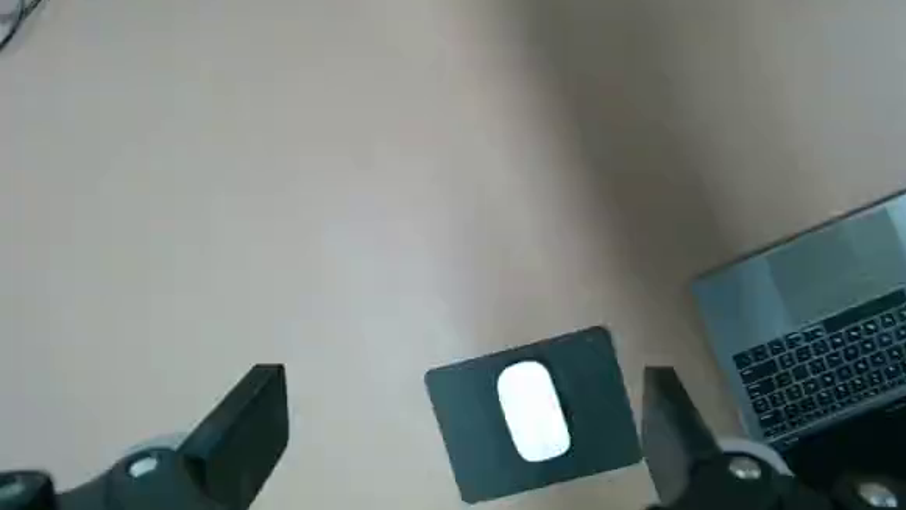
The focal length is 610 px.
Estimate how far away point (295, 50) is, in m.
0.628
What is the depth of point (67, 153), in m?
0.645
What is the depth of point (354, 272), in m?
0.650
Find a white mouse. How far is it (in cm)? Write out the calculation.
Location: (530, 407)
Opposite edges: (517, 364), (548, 459)
Apparent size = sqrt((548 - 517)**2 + (459 - 364)**2) = 100 px
True size ~ 11.3 cm
Distance = focal length * true size / apparent size = 610 * 11.3 / 100 = 68.9 cm
